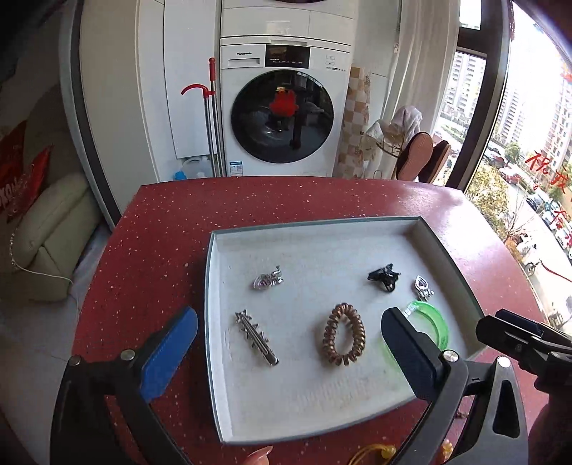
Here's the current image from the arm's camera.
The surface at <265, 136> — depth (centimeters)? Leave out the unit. 99.6
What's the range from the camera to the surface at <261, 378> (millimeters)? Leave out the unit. 166
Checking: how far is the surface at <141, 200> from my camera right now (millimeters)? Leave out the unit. 331
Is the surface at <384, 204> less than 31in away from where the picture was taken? yep
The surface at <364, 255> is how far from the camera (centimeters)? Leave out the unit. 26.8
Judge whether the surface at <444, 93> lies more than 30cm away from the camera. yep
